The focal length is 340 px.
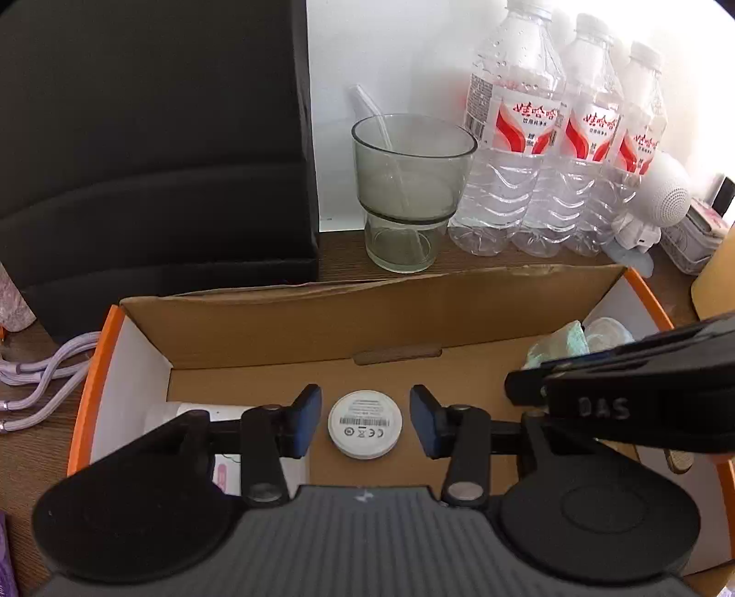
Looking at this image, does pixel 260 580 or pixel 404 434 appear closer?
pixel 260 580

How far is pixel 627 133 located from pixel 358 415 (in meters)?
0.297

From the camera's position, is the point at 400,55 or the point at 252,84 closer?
the point at 252,84

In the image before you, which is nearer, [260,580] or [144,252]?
[260,580]

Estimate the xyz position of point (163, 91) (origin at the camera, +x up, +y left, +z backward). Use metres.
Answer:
(0.092, 0.086, -0.105)

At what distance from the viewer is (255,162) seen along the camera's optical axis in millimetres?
139

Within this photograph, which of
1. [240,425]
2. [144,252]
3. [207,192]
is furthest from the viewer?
[144,252]

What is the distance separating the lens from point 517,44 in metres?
0.158

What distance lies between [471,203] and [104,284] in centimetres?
27.3

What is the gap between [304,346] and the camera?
19.6 centimetres

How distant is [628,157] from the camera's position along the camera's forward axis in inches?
8.04

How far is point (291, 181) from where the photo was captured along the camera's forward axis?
0.489ft

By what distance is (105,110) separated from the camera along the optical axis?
0.342ft

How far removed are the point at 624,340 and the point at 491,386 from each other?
0.292ft

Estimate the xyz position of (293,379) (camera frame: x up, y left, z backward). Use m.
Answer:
(-0.044, 0.044, -0.204)

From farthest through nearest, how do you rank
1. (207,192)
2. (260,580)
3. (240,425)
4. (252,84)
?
(207,192) > (252,84) > (240,425) > (260,580)

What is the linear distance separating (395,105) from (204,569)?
0.275m

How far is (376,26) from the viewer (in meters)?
0.177

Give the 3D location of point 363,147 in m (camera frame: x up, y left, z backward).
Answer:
(0.098, 0.002, -0.195)

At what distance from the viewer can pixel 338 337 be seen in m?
0.194

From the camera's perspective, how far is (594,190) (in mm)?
238

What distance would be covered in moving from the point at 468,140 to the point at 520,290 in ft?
0.371

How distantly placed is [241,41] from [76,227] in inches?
5.79
